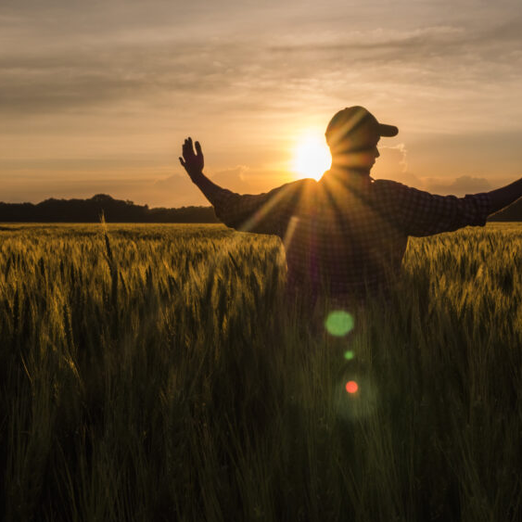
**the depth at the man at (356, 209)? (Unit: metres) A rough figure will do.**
2.97 m.

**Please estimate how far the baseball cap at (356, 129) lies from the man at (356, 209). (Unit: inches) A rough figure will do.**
12 in.

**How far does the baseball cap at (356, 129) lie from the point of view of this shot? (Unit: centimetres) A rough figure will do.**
284 cm.

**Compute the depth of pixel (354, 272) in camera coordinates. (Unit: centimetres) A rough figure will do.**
308 cm.

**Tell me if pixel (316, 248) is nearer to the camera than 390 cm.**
Yes.

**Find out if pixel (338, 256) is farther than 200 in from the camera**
No.

